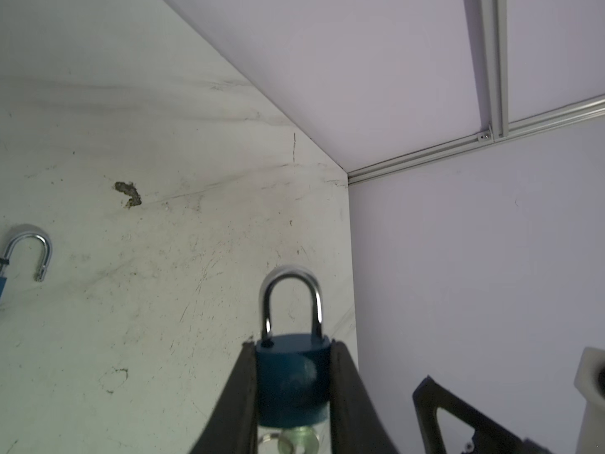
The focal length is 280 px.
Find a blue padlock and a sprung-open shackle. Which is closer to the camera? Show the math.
Blue padlock: pixel (293, 357), depth ≈ 8.7 cm
Sprung-open shackle: pixel (2, 262), depth ≈ 21.1 cm
Comparison: 8.7 < 21.1
Answer: blue padlock
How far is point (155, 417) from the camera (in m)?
0.28
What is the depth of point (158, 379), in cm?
29.3
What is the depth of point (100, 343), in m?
0.26
